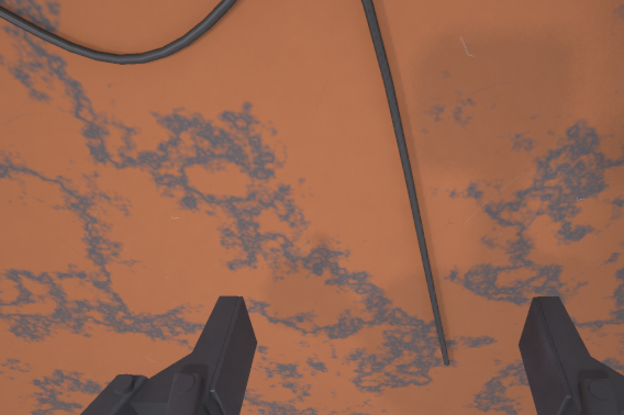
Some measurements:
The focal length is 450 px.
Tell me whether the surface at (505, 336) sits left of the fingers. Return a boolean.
False
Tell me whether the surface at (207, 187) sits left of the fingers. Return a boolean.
True
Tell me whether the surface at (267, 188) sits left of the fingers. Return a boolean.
True
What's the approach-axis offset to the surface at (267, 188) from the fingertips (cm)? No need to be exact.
10 centimetres.
